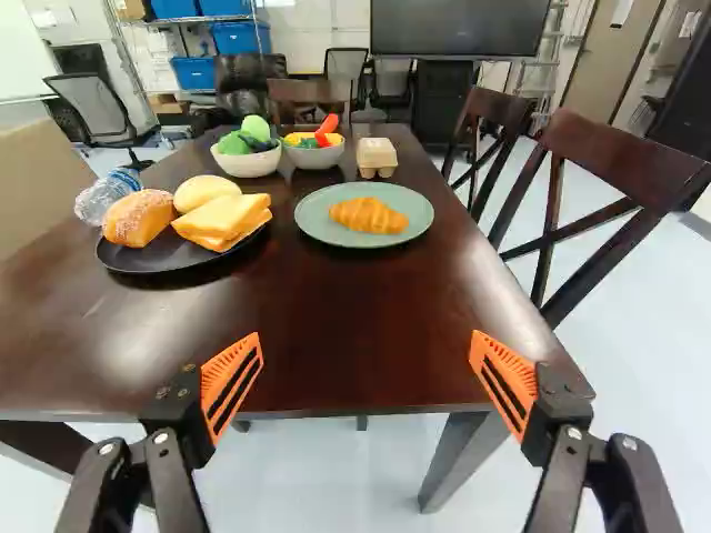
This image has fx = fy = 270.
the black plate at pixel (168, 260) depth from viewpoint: 0.392 m
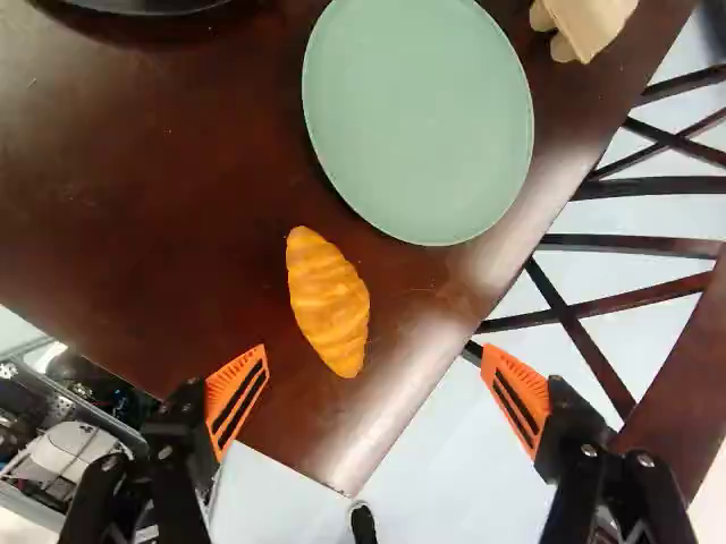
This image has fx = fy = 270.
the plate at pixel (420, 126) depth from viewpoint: 0.273 m
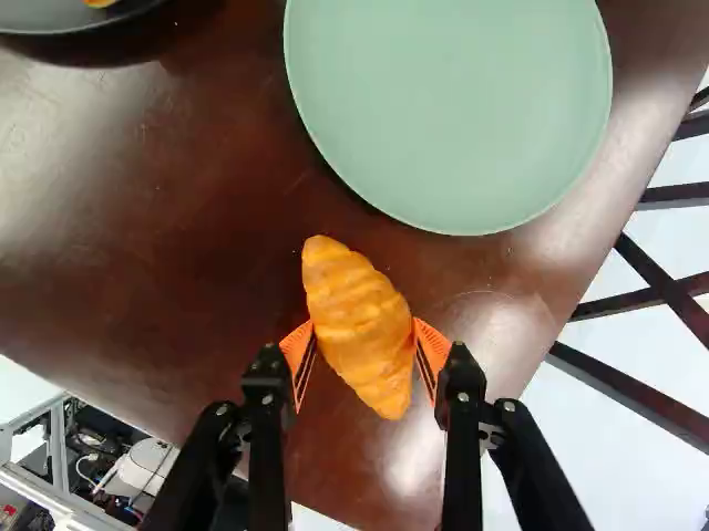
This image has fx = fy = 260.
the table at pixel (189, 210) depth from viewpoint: 0.185 m
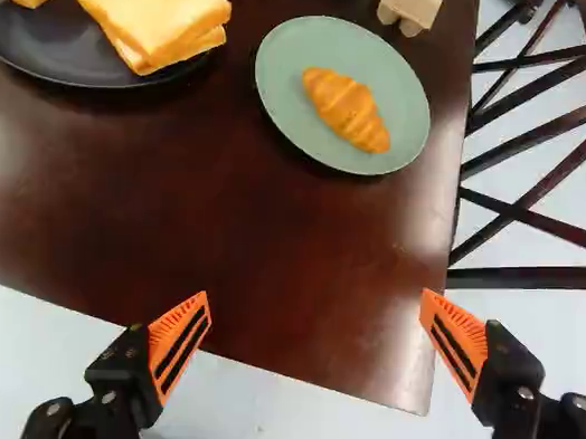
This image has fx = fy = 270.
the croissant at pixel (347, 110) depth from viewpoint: 0.330 m
